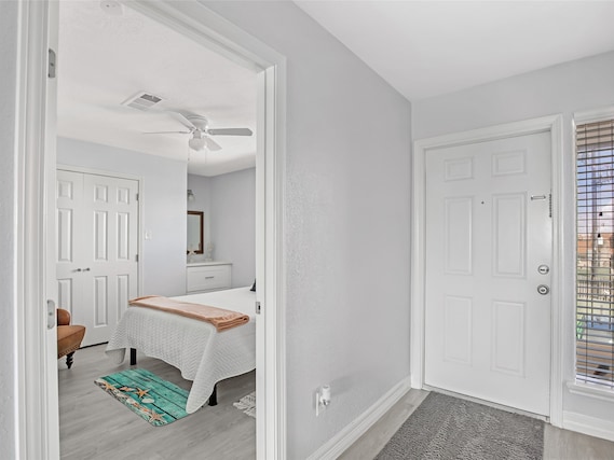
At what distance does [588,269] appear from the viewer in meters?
2.27

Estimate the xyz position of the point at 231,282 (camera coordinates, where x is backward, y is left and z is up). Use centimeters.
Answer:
(-623, 129, -91)

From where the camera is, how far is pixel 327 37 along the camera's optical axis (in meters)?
2.04

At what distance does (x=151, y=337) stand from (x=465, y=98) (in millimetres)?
3305

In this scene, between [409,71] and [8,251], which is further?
[409,71]

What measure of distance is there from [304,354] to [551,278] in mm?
1770

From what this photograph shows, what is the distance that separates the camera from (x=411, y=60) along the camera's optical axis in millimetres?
2358

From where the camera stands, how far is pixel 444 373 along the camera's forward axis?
2871 millimetres

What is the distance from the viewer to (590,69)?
88.8 inches

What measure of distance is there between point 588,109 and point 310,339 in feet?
7.42

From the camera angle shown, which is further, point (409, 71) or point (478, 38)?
point (409, 71)

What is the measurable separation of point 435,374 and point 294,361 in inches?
65.0

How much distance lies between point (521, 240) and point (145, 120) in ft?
11.3

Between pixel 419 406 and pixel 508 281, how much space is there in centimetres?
113

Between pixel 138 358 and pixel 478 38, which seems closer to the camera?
pixel 478 38

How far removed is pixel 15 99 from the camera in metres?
0.94

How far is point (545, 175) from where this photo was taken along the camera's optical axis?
2.45 metres

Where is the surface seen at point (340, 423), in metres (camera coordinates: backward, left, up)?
(-2.13, -0.20, -1.15)

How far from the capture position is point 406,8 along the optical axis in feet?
5.97

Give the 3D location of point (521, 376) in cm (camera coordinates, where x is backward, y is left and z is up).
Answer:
(-253, -153, -105)

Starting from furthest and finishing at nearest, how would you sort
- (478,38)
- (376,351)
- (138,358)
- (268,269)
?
(138,358) → (376,351) → (478,38) → (268,269)

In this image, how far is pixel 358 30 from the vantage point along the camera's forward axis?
6.66ft

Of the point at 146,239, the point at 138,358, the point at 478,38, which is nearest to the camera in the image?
the point at 478,38
